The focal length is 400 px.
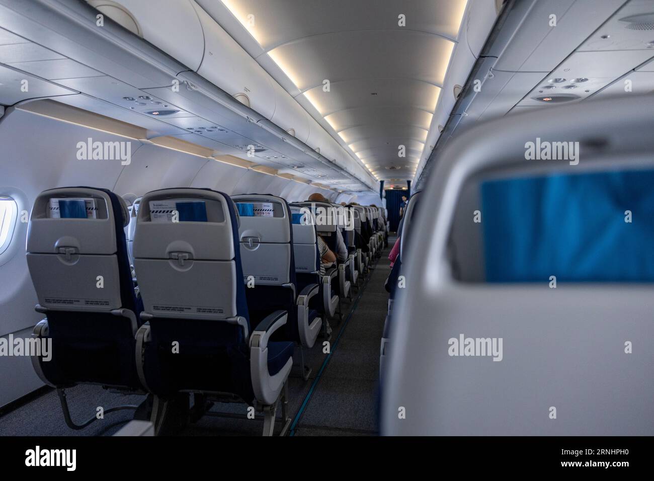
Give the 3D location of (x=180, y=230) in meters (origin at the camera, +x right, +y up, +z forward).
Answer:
(-0.86, 0.06, 2.38)

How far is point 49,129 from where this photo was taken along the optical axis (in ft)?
15.9

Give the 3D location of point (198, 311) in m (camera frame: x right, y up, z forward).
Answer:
(-0.78, -0.43, 2.46)

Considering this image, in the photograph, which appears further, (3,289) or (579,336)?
(3,289)

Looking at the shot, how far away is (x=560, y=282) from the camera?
708 millimetres

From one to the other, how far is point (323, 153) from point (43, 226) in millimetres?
7753

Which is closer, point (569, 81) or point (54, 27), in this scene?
point (54, 27)

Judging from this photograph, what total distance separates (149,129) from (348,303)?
4.53 metres

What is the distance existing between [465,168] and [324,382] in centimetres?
383

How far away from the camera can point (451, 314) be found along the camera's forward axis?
69 cm

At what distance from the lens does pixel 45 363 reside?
2881mm

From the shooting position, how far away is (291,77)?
722cm

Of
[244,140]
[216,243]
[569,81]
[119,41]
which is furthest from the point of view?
[244,140]

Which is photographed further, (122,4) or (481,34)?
(481,34)

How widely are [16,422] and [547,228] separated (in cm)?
462

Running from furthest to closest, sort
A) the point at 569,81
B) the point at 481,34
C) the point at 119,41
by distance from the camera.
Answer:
the point at 569,81 → the point at 481,34 → the point at 119,41

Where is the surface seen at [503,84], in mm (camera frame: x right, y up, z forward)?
(1908, 1690, 4375)

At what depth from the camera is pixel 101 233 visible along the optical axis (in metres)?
2.68

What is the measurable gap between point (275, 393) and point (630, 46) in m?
3.91

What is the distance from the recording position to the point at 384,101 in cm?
914

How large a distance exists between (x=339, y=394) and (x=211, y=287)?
207cm

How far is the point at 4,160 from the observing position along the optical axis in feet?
14.4

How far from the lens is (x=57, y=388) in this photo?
9.80 ft
